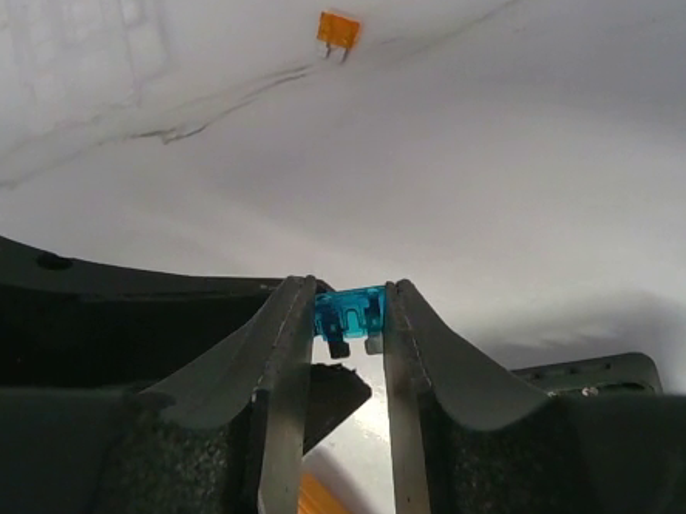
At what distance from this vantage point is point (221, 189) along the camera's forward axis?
0.304 metres

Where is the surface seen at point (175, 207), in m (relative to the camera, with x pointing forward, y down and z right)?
(0.320, -0.026, -0.088)

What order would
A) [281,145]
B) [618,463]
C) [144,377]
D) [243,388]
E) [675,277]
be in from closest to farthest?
[618,463] → [243,388] → [144,377] → [675,277] → [281,145]

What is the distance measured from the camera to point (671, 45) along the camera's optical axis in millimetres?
202

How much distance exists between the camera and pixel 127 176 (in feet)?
1.099

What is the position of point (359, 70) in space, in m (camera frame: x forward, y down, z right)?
(0.260, -0.081, 0.007)

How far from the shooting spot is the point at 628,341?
8.75 inches

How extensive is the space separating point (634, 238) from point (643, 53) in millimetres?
66

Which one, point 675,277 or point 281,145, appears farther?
point 281,145

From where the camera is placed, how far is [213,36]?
0.295 m

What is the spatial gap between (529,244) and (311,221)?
0.099 meters

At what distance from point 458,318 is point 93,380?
0.141 m

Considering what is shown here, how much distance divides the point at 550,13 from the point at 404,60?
6.1 cm

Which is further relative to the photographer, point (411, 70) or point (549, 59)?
point (411, 70)

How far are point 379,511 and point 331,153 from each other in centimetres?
16.4

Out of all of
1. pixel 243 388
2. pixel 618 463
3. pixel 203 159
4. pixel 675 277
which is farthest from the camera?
pixel 203 159

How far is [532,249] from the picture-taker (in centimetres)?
23.5

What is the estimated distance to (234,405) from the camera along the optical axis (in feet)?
0.243

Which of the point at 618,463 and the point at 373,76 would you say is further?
the point at 373,76

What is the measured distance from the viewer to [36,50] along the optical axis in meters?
0.360

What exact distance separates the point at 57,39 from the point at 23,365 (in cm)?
25.0

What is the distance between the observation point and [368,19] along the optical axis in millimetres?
254

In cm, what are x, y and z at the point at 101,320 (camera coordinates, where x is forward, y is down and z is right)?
(16.6, 1.7, -6.5)
